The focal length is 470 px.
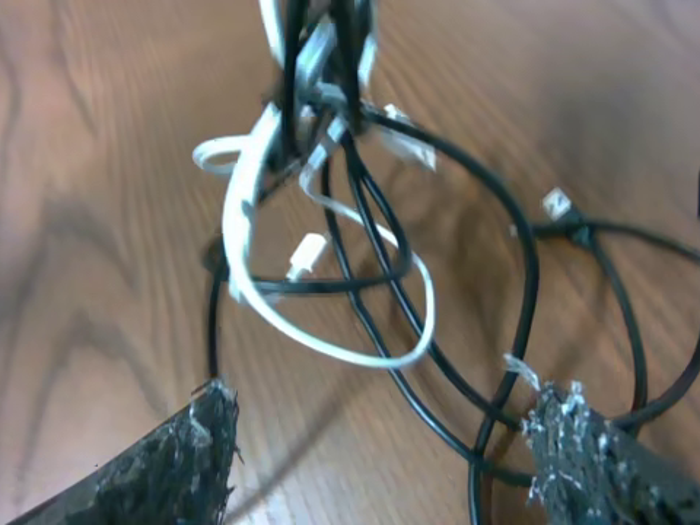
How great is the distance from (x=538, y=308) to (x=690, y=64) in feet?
0.737

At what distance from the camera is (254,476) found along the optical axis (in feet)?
0.674

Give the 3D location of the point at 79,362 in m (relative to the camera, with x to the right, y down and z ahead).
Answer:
(-0.139, 0.051, 0.249)

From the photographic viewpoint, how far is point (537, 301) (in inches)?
9.06

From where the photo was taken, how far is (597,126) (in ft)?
0.947

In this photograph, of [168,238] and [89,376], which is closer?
[89,376]

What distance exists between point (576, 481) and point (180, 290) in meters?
0.235

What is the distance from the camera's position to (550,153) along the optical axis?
11.06 inches

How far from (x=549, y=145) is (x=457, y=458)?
0.195 meters

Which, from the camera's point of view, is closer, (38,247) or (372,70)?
(38,247)

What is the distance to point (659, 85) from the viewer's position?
0.988 ft

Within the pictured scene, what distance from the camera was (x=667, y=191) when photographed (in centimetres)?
25.4

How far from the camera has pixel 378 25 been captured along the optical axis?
382 mm

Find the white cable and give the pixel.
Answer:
(325, 347)

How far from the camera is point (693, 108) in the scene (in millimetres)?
286

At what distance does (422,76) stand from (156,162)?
7.67 inches

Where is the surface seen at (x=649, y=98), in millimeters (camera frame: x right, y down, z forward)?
(195, -107, 296)

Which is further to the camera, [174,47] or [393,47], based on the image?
[174,47]
